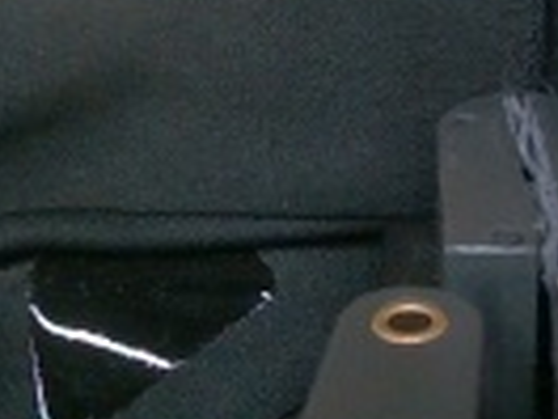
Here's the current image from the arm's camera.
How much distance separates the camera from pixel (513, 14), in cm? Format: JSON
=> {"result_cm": 11.8}
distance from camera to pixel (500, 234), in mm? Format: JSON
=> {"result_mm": 76}
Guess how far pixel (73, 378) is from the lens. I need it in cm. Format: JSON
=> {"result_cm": 11.3}
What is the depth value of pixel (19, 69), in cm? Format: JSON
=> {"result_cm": 12.6}
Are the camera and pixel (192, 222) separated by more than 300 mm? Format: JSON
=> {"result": false}
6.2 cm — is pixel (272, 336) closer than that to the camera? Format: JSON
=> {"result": false}
